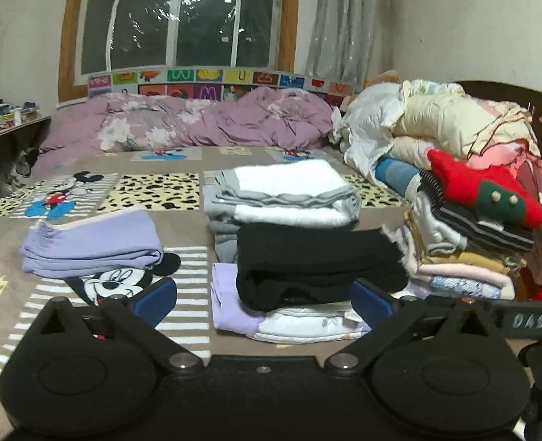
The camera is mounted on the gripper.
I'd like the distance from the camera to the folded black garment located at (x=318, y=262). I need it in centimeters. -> around 28.8 cm
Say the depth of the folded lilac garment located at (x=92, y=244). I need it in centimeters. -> around 39.1 cm
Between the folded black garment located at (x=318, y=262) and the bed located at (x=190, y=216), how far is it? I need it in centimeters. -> around 36.3 cm
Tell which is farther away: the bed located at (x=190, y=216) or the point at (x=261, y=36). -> the point at (x=261, y=36)
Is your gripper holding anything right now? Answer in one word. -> No
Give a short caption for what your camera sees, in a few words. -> Folded laundry stacked on a bed
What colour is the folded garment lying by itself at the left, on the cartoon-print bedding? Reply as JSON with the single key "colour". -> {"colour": "lavender"}
